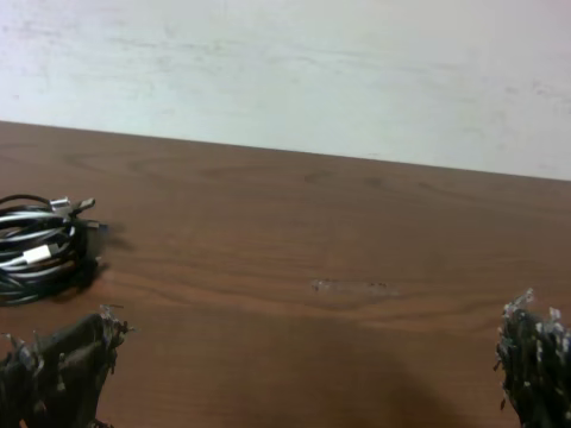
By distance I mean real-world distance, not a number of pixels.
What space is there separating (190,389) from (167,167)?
13.59 inches

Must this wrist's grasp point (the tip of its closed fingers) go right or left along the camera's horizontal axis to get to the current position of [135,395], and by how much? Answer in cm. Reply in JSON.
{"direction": "left", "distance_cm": 10.2}

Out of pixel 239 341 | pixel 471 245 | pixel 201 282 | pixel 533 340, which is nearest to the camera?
pixel 533 340

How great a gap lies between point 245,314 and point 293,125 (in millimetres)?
359

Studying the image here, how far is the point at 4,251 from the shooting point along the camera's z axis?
0.309 metres

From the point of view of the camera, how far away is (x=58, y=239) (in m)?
0.326

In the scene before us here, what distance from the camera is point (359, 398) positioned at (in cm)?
26.2

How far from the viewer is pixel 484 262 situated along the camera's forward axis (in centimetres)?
40.0

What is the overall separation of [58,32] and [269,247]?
1.488 ft

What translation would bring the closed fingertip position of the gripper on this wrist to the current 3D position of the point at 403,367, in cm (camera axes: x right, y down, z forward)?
(8.5, 8.1, 19.0)

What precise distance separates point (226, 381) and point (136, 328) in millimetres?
86

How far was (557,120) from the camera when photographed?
557mm

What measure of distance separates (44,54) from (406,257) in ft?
1.917

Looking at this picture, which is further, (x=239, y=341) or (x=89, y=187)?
(x=89, y=187)

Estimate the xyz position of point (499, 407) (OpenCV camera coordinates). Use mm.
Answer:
(149, 134, 261)

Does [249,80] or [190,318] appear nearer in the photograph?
[190,318]

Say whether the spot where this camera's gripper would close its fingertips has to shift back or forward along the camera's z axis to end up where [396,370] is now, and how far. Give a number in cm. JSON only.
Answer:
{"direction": "forward", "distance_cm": 18.7}

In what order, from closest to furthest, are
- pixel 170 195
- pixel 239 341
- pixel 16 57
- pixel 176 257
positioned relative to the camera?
pixel 239 341 < pixel 176 257 < pixel 170 195 < pixel 16 57

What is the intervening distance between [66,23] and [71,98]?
108 mm

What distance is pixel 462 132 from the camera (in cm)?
58.1

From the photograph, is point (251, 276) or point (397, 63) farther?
point (397, 63)

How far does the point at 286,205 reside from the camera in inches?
18.69

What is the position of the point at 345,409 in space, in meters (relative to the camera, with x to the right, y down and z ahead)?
(0.040, 0.130, 0.255)

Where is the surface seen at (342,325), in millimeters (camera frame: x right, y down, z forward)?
(47, 92, 317)

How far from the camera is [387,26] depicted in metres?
0.514

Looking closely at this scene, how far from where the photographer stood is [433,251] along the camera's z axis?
41.1 cm

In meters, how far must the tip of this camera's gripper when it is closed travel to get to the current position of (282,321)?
0.228
